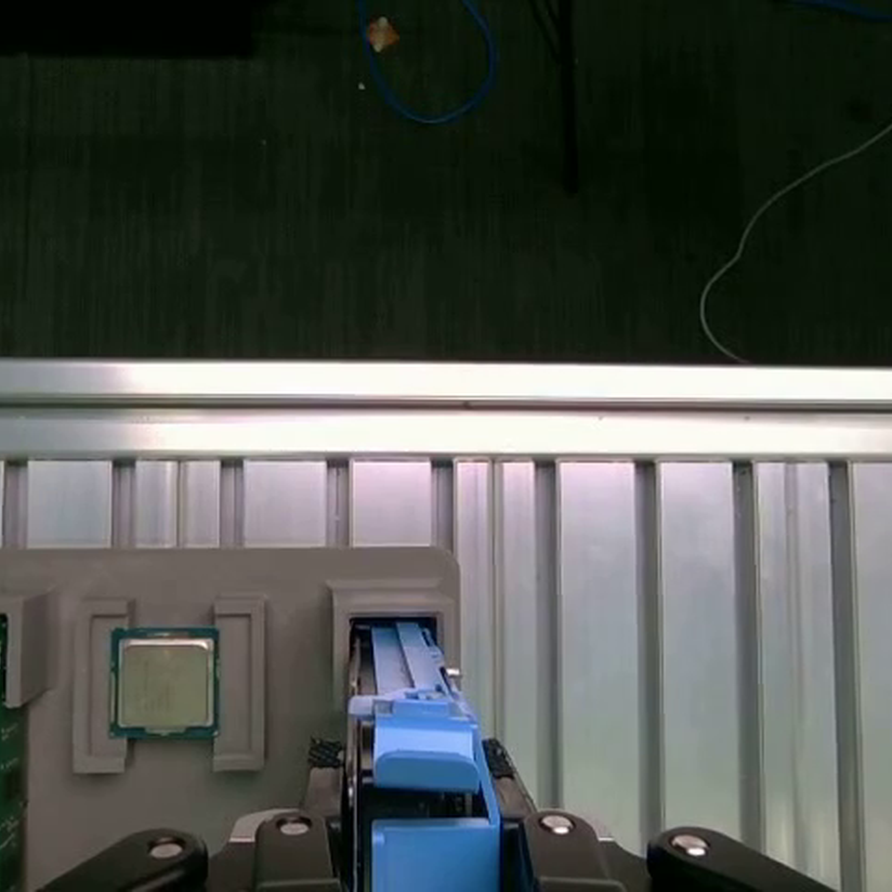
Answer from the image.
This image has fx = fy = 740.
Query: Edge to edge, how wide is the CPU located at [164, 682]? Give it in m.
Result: approximately 0.036 metres
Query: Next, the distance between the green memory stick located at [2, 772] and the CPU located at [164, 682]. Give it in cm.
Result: approximately 6.0 centimetres
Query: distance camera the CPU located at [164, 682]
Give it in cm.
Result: approximately 25.3 centimetres
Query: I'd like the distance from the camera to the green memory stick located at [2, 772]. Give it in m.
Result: approximately 0.245 metres
